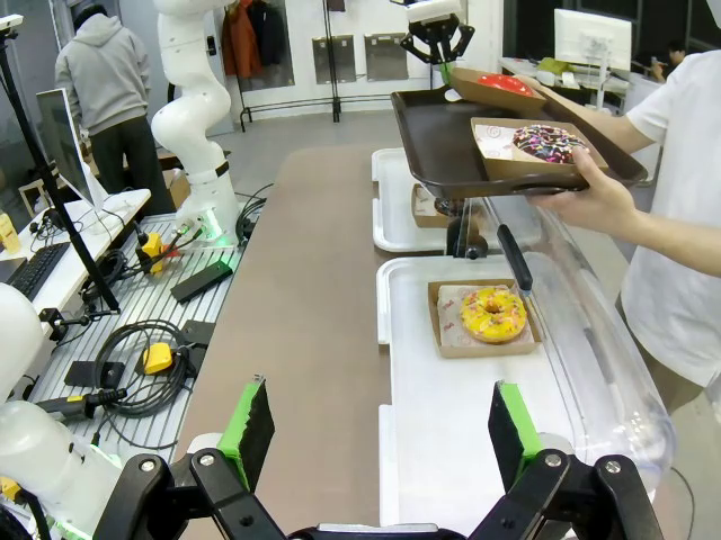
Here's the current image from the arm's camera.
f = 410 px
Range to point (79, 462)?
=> 41.0 centimetres.
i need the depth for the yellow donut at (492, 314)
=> The camera is 54.4 centimetres from the yellow donut at (492, 314).
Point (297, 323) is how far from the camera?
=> About 60.3 centimetres.
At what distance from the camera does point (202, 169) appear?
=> I'd say 94.3 centimetres.
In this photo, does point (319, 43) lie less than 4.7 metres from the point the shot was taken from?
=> yes
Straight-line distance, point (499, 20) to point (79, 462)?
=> The distance is about 464.8 centimetres.
